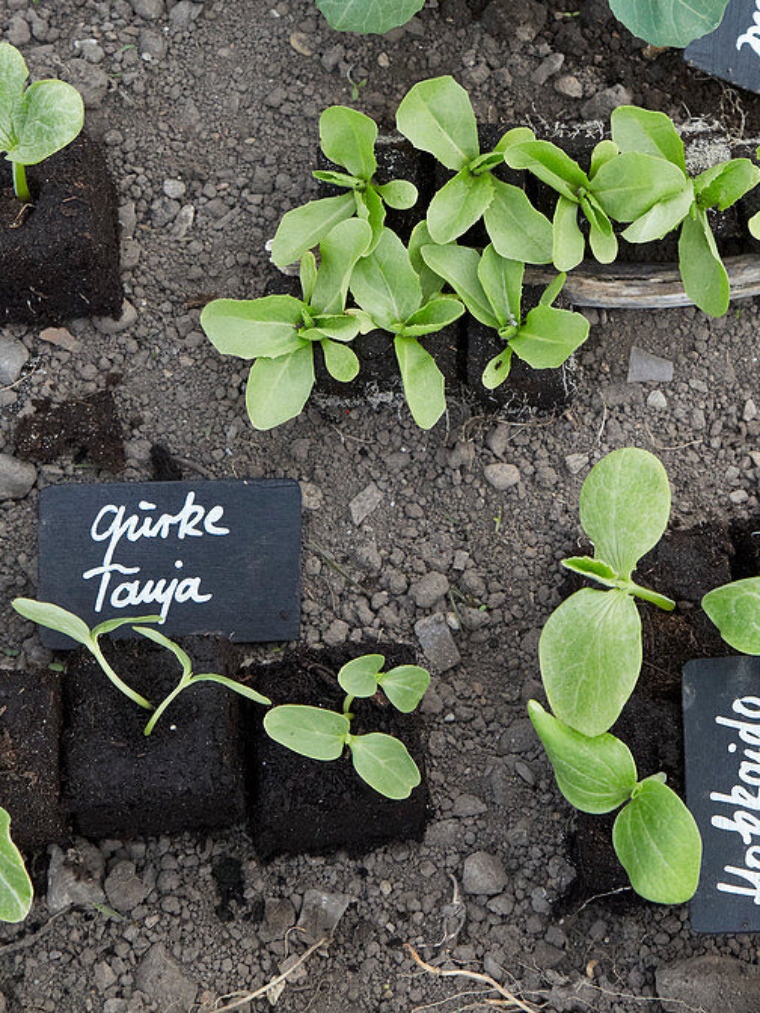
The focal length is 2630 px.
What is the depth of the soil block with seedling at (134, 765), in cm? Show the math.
Edges: (144, 639), (144, 837)
Physical size ≈ 5.8 cm
Size in the image = 837 - 639 = 198 px
Depth = focal length · physical size / size in the image = 2630 · 5.8 / 198 = 77.0 cm
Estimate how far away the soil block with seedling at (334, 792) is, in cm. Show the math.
Edges: (351, 643), (351, 854)
Physical size ≈ 6.2 cm
Size in the image = 854 - 643 = 211 px
Depth = focal length · physical size / size in the image = 2630 · 6.2 / 211 = 77.3 cm
